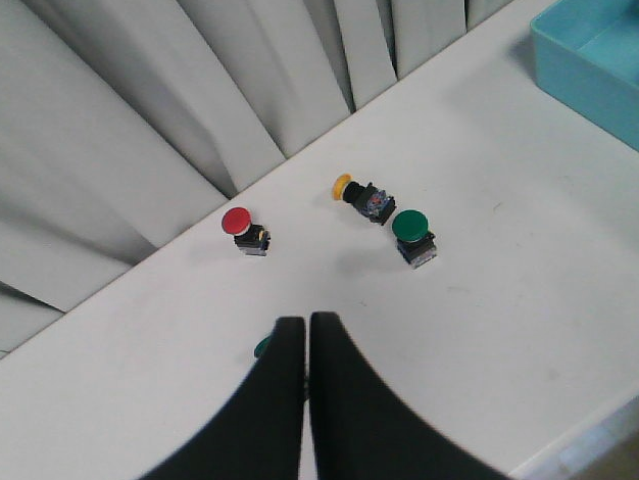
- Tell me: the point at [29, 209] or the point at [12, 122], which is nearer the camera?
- The point at [12, 122]
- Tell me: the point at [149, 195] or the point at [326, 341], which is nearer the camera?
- The point at [326, 341]
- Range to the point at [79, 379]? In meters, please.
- About 0.691 m
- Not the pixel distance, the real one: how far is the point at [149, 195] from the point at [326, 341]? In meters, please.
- About 0.599 m
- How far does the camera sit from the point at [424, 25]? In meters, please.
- About 0.676 m
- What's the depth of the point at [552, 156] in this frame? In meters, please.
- About 0.603 m
